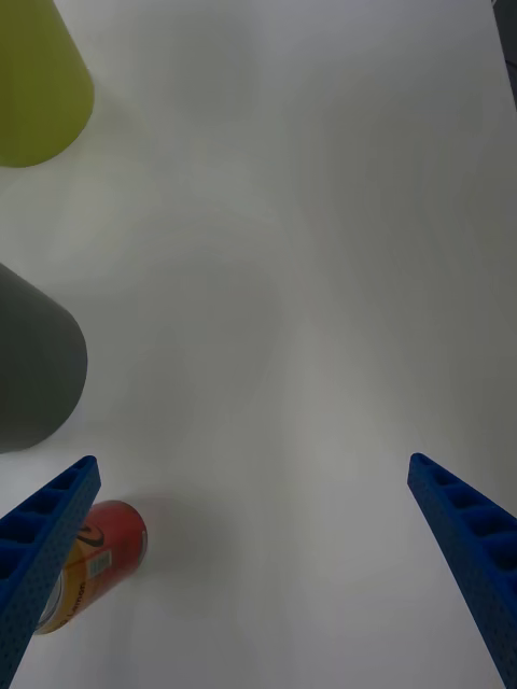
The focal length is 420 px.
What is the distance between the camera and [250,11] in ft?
1.58

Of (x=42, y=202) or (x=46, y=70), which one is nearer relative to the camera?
(x=46, y=70)

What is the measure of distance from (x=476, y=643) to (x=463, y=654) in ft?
0.04

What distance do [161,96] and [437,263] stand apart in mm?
354

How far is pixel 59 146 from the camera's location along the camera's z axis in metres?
0.47

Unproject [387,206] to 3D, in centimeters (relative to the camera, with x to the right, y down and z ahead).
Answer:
(12.8, -13.9, 41.6)

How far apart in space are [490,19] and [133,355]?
1.687 feet

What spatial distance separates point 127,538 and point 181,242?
0.28 metres

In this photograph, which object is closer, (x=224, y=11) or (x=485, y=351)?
(x=485, y=351)

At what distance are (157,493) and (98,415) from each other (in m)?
0.09

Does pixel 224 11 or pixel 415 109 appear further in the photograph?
pixel 224 11

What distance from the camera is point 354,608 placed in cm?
34.2

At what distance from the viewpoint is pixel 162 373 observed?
402 millimetres

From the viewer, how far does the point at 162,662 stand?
1.132ft

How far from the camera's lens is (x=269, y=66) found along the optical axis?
0.46 meters

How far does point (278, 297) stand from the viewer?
408 millimetres

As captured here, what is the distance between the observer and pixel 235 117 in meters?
0.46

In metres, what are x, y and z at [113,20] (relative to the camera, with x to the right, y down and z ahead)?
(-0.173, -0.392, 0.504)

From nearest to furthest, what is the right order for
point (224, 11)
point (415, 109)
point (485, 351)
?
point (485, 351)
point (415, 109)
point (224, 11)

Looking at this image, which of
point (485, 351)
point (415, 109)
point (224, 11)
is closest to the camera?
point (485, 351)

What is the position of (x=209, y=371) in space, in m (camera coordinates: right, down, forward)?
(-0.045, 0.024, 0.398)

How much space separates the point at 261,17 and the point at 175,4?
0.354ft

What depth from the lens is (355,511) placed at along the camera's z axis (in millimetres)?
358
